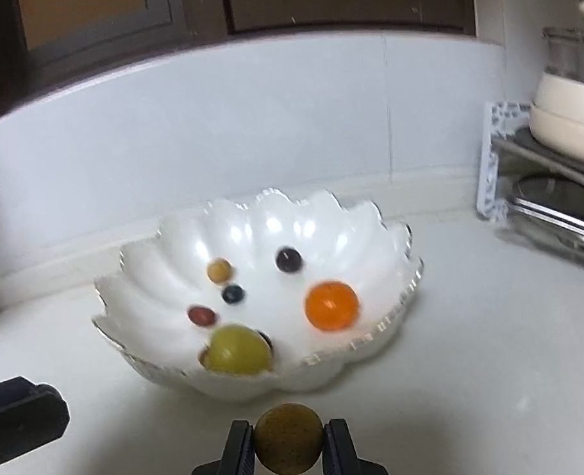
Can you tell me whether the point at [192, 248] or the point at [504, 405] is closer to the camera? Reply in plain English.
Pretty sure it's the point at [504, 405].
Estimate the real-world distance between the point at [504, 405] and the point at [536, 437]. Reply in plain English.
3.7 centimetres
Which of the point at [115, 450] or the point at [313, 127] is the shorter distance from the camera? Reply in plain English.
The point at [115, 450], by the look of it.
For the log: distance between the point at [192, 248] and the point at [313, 127]? Reply in plain English.
Best guess: 20.3 centimetres.
Range to the point at [522, 384]? Reply in plain English.
It's roughly 25.9 centimetres from the lens.
How far away does the point at [249, 26] sit from the point where this was shot? Reply in plain English.
Roughly 45.9 centimetres from the viewpoint.
Say the depth of the point at [536, 437]. Reply in plain English.
21.5 centimetres or so.
